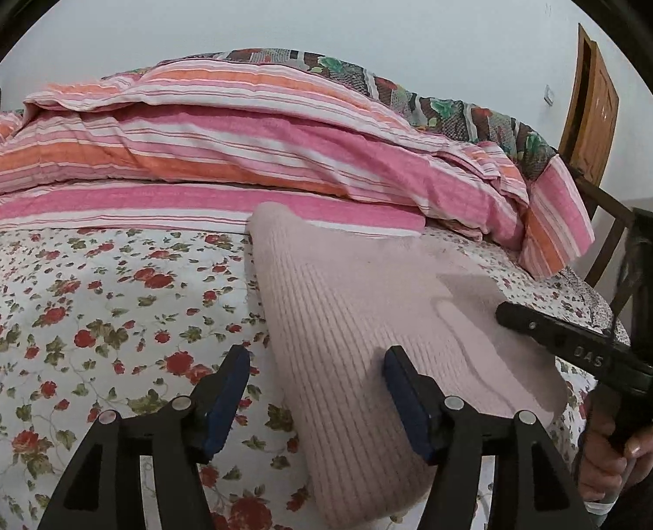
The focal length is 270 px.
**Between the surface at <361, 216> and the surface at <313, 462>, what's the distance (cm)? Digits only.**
36.0

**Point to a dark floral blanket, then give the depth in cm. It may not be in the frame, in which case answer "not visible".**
<442, 112>, 52.6 cm

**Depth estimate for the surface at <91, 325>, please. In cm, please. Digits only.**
13.7

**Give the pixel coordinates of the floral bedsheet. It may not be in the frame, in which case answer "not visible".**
<101, 310>

